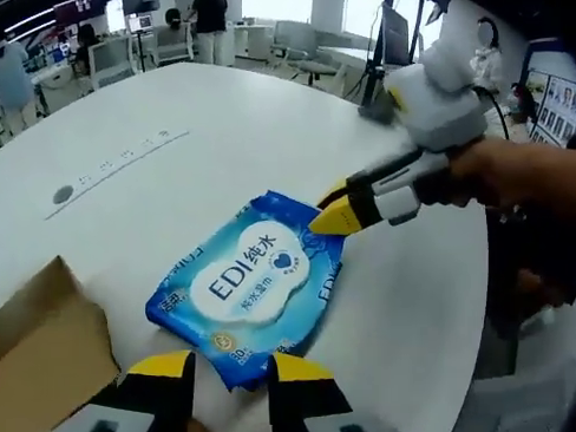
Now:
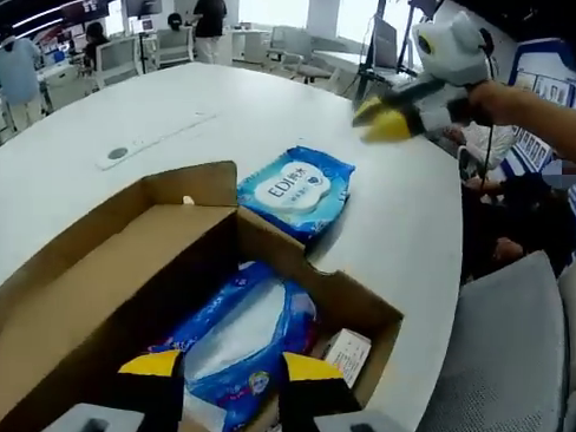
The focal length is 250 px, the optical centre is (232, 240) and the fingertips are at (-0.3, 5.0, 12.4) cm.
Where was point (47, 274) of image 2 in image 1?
out of view
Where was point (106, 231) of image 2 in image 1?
[31, 321]
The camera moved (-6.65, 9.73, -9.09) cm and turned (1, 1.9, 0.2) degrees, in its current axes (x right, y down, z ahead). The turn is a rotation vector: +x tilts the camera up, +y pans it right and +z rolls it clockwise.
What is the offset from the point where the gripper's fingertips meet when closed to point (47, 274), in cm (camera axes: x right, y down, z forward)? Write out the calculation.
In image 1: out of view, so can't triangulate
Depth by eye ≈ 22.0 cm
Right of the camera ≈ -20.6 cm
Down from the camera ≈ 3.8 cm
From the fingertips = (right, down, depth) − fingertips = (-20.6, 3.8, 22.0) − (-0.3, 5.0, 12.4) = (-20.3, -1.2, 9.6) cm
Would the fingertips close on that exact spot? no
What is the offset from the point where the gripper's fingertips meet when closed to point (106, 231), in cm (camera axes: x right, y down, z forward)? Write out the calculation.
In image 1: (31, 321)
Lens distortion: too large to triangulate
Depth by eye ≈ 26.6 cm
Right of the camera ≈ -14.7 cm
Down from the camera ≈ -1.0 cm
From the fingertips = (right, down, depth) − fingertips = (-14.7, -1.0, 26.6) − (-0.3, 5.0, 12.4) = (-14.4, -6.0, 14.2) cm
Would the fingertips close on that exact spot? no
